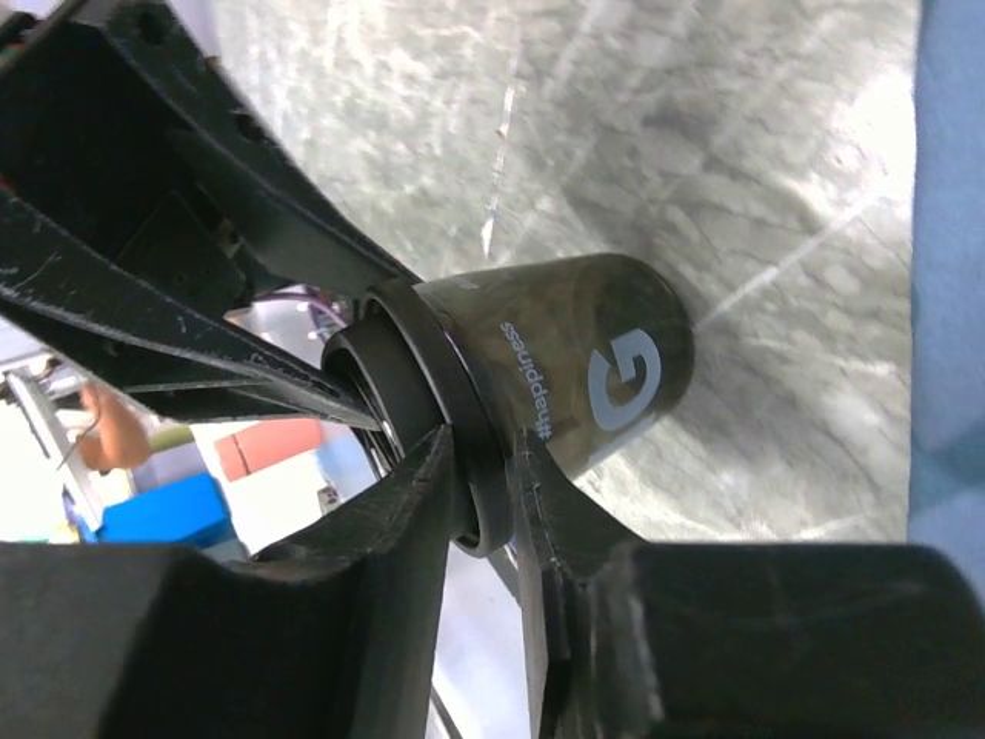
Find: distance between gripper tips and the blue cloth at (948, 203). Answer in meters. Roughly is fine. Just the number.
Answer:
0.11
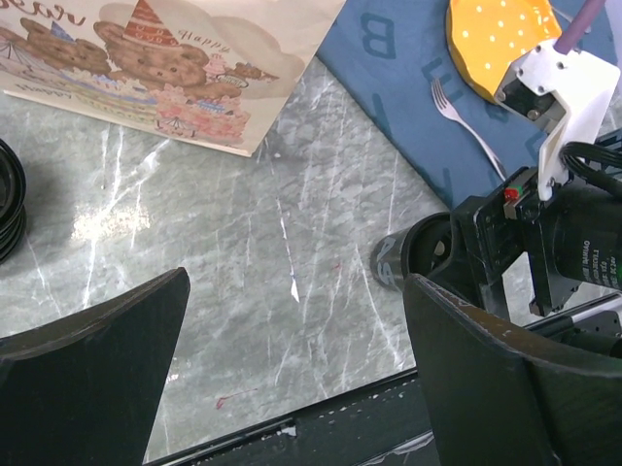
Find: distance between gripper tips and the blue cloth at (383, 48). Answer in meters. Roughly is fine. Just the number.
Answer:
0.39
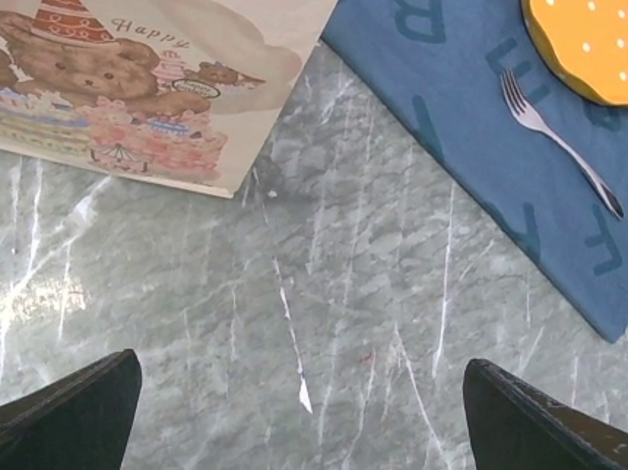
Find: distance between gripper tips and the blue cloth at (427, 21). Answer in meters. Roughly is fine. Just the number.
Answer:
0.39
